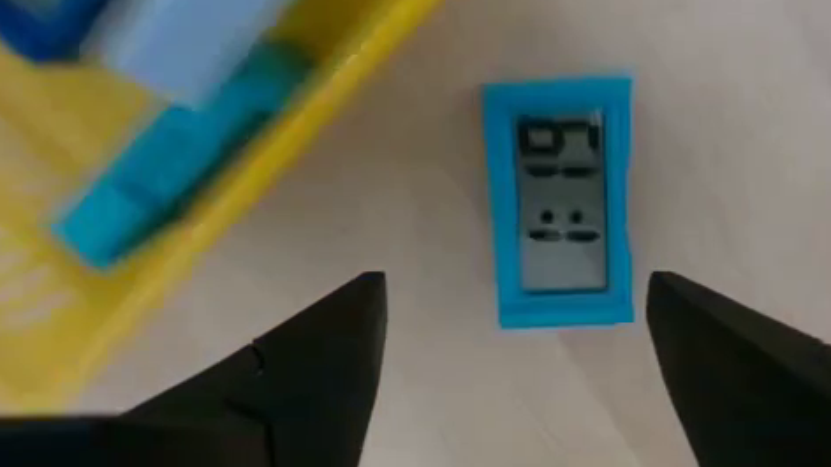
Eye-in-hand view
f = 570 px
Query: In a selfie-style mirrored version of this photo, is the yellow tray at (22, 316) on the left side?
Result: No.
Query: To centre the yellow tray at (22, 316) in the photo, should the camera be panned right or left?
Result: Left.
